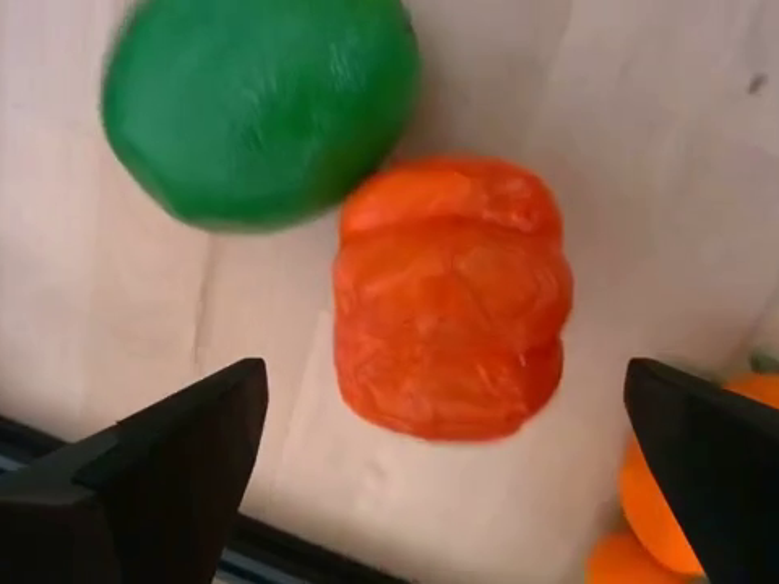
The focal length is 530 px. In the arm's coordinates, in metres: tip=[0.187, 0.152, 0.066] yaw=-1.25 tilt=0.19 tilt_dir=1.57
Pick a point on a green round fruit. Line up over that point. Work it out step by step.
Green round fruit: pixel (258, 106)
Spot straight below the gripper: (455, 372)
Gap right in the picture ~ -0.043 m
Gap up in the picture ~ 0.057 m
Picture right, in the arm's axes = (cos(yaw), sin(yaw)) = (cos(-1.25), sin(-1.25)) = (0.315, -0.949)
Picture up, in the arm's axes = (-sin(yaw), cos(yaw)) = (0.949, 0.315)
Move = gap right * picture right + gap up * picture up = -0.043 * (0.315, -0.949) + 0.057 * (0.949, 0.315) = (0.041, 0.059) m
New position = tip + move = (0.187, 0.152) + (0.041, 0.059) = (0.228, 0.211) m
Length of the move = sqrt(0.041**2 + 0.059**2) = 0.072 m
Lined up before the move (within 0.02 m)? 0.072 >= 0.02, so no
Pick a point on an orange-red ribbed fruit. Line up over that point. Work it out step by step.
Orange-red ribbed fruit: pixel (451, 299)
Spot straight below the gripper: (455, 372)
Gap right in the picture ~ -0.001 m
Gap up in the picture ~ 0.017 m
Picture right, in the arm's axes = (cos(yaw), sin(yaw)) = (cos(-1.25), sin(-1.25)) = (0.315, -0.949)
Picture up, in the arm's axes = (-sin(yaw), cos(yaw)) = (0.949, 0.315)
Move = gap right * picture right + gap up * picture up = -0.001 * (0.315, -0.949) + 0.017 * (0.949, 0.315) = (0.016, 0.006) m
New position = tip + move = (0.187, 0.152) + (0.016, 0.006) = (0.203, 0.158) m
Length of the move = sqrt(0.016**2 + 0.006**2) = 0.017 m
Lined up before the move (within 0.02 m)? 0.017 < 0.02, so yes
